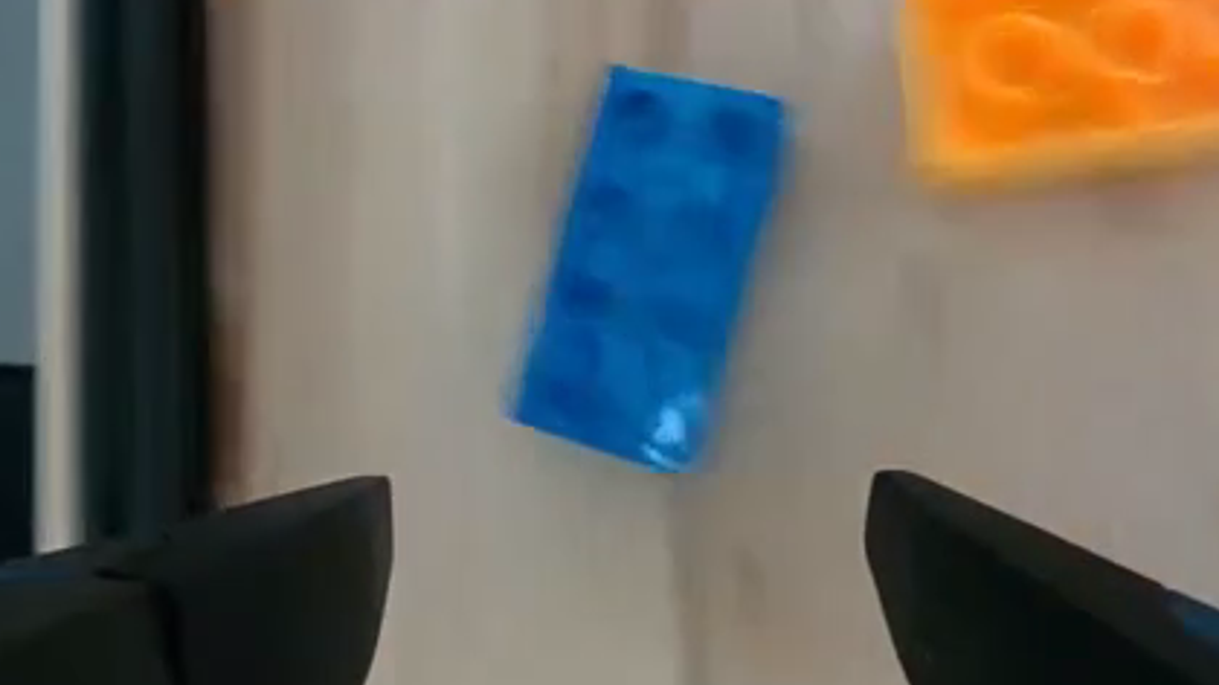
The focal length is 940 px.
Facing the camera, which way do I nudge the blue block near (648, 262) so it gets nearer the orange block near (1153, 36), my right or left?
(A) right
(B) left

(B) left

If the orange block near (1153, 36) should be pushed away from the blue block near (648, 262), do the fingers go on its left or right side in the camera image?
(A) left
(B) right

(A) left

